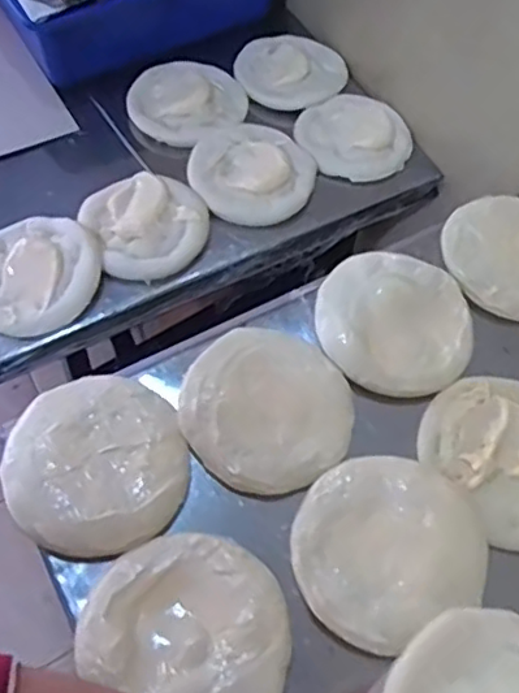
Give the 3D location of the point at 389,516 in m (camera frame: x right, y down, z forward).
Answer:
(0.103, 0.134, 0.587)

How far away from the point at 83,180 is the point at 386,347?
1.466ft

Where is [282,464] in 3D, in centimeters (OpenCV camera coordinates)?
(1.9, 9.7, 61.3)

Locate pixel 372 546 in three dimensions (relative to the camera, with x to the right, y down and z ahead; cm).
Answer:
(8.8, 15.4, 57.8)

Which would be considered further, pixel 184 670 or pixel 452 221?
pixel 452 221

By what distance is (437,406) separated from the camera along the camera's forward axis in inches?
25.60

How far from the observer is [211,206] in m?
0.841

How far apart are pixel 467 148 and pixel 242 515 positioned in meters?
0.544

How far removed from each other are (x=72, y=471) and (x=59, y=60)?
588mm

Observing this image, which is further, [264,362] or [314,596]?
[264,362]

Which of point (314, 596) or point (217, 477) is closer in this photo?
point (314, 596)

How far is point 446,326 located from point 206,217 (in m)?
0.307

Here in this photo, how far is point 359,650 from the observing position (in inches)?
21.90

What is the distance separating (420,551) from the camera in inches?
22.97

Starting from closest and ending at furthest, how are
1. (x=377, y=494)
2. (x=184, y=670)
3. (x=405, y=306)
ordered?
(x=184, y=670) → (x=377, y=494) → (x=405, y=306)

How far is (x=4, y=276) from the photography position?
2.547 feet

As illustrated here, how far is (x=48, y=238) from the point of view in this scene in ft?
2.614

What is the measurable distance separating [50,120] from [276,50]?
628mm

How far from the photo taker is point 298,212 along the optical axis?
854 millimetres

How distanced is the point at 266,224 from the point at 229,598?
1.450 ft

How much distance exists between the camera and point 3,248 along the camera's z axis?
794mm

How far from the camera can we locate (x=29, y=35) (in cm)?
87.6

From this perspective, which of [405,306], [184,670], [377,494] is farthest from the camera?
[405,306]
